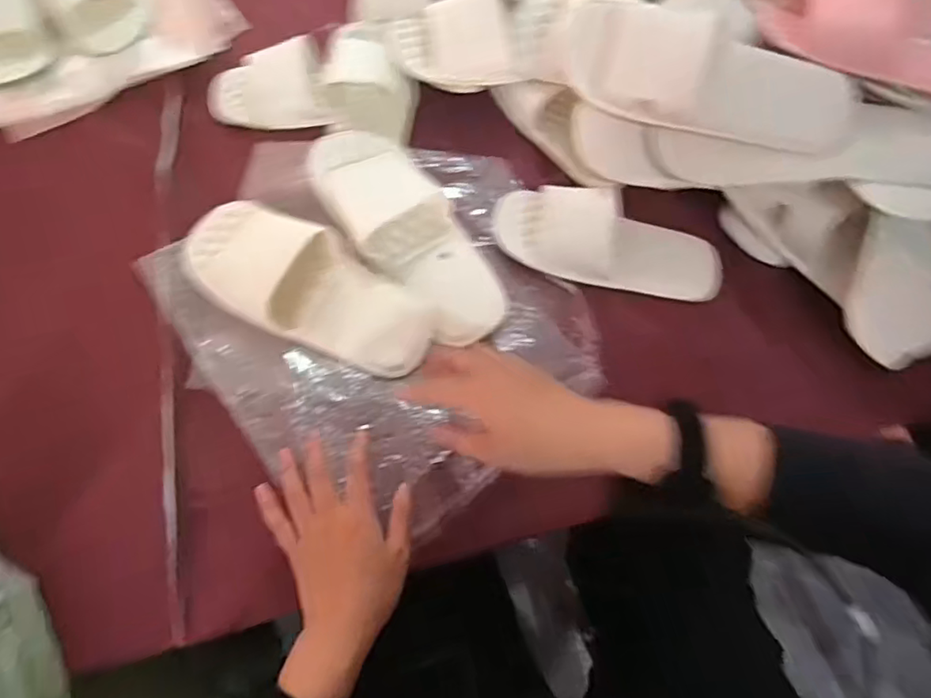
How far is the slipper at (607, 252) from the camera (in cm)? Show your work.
Opposite edges: (492, 218), (719, 258)
Real size parallel to the image plane ≈ 23.5 cm
Size in pixels = sqrt((719 - 492)^2 + (258 - 218)^2) = 230 px
Focal length ≈ 600 px
Distance from the camera = focal length * real size / size in pixels = 600 * 23.5 / 230 = 61.3 cm
